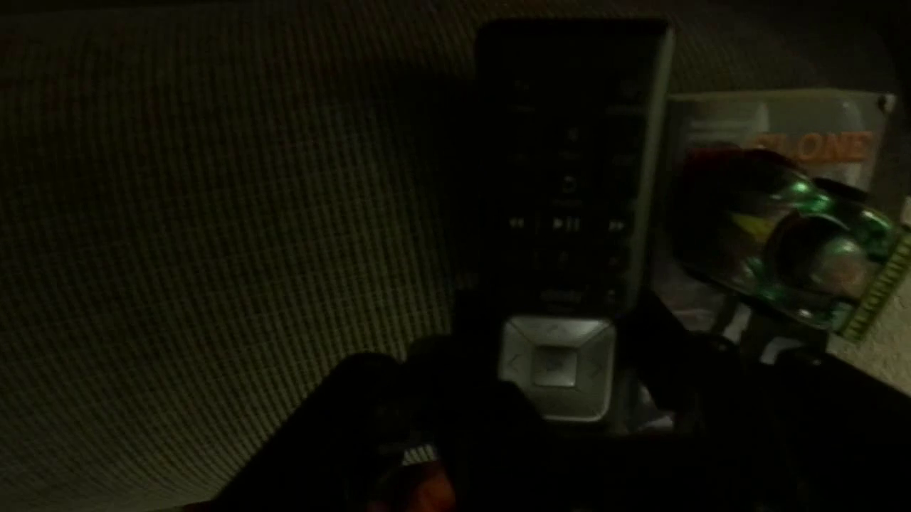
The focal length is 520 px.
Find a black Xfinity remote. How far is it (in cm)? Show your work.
Position in the image: (574, 73)
Edge pixels: (487, 220), (647, 221)
Apparent span = sqrt((647 - 487)**2 + (221 - 220)**2) = 160 px
Physical span ~ 4.0 cm
Depth = focal length * physical span / apparent span = 520 * 4.0 / 160 = 13.0 cm
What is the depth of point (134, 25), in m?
0.251
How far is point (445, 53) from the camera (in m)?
0.247
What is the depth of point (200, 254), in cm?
23.9
